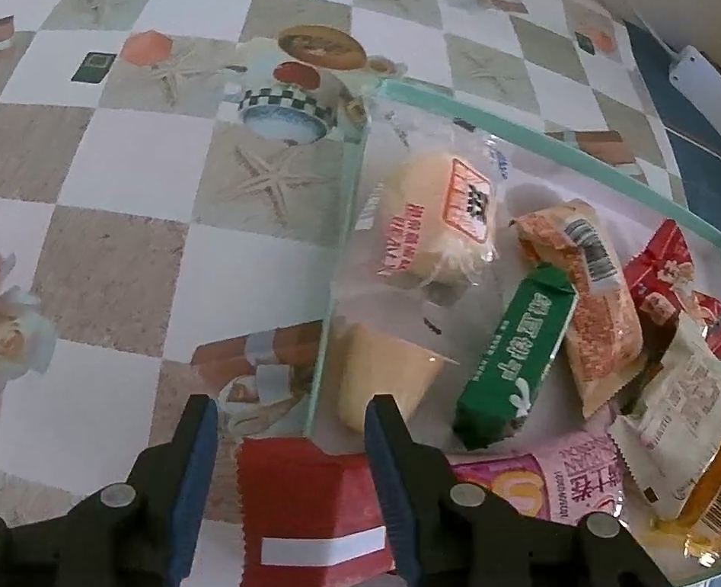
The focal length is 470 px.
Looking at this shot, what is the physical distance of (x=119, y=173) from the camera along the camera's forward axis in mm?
193

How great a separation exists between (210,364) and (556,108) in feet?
0.913

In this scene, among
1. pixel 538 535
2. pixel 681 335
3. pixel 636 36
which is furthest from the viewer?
pixel 636 36

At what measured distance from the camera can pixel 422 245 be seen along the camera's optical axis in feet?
0.558

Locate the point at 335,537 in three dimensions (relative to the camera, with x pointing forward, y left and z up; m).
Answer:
(0.117, 0.005, -0.067)

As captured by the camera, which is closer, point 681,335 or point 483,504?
point 483,504

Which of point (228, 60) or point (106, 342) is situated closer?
point (106, 342)

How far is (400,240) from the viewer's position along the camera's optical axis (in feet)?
0.557

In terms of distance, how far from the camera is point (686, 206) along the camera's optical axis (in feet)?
1.007

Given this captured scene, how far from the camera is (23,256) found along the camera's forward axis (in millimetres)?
168

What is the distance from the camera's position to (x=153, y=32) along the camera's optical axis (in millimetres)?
226

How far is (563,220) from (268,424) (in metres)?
0.158

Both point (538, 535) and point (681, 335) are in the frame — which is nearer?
point (538, 535)

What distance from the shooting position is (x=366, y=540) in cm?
12.3

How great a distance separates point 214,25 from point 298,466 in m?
0.250

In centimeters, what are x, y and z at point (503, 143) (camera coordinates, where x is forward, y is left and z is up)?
(24.2, -8.1, 8.1)

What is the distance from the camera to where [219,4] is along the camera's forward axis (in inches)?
9.70

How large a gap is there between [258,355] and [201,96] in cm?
13.9

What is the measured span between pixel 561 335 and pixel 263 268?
0.126 metres

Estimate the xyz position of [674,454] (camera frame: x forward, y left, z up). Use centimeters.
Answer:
(16.8, -14.5, -7.1)

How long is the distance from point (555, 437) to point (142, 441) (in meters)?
0.179

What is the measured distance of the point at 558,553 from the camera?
6.7 cm

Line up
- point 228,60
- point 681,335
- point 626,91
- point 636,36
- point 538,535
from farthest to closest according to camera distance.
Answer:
point 636,36 > point 626,91 > point 228,60 > point 681,335 > point 538,535
